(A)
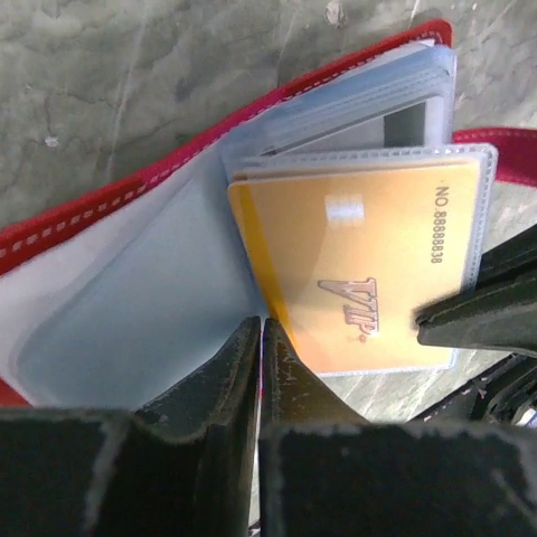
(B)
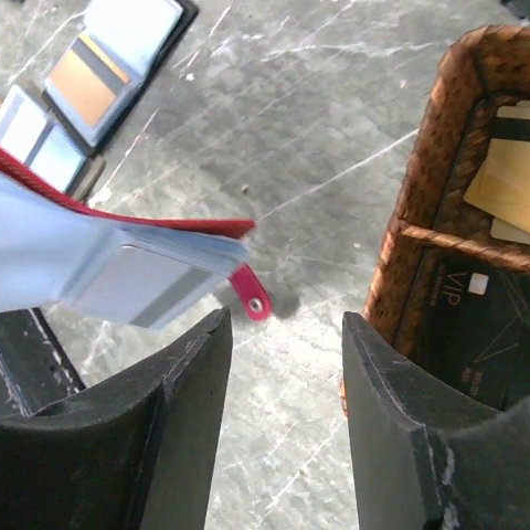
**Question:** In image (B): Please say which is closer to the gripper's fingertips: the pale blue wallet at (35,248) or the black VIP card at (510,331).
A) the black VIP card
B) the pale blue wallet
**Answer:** B

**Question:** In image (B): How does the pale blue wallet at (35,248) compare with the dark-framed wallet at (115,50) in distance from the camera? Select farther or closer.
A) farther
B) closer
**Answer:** B

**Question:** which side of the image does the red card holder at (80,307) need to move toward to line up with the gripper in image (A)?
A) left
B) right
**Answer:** B

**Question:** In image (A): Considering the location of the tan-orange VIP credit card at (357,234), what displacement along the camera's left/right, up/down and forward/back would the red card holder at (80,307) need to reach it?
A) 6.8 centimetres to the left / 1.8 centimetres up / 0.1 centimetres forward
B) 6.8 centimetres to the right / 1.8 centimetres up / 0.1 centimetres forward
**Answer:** B

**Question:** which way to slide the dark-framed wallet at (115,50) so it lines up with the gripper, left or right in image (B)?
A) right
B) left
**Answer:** A

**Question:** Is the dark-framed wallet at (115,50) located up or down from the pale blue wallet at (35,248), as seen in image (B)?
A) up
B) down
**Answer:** A

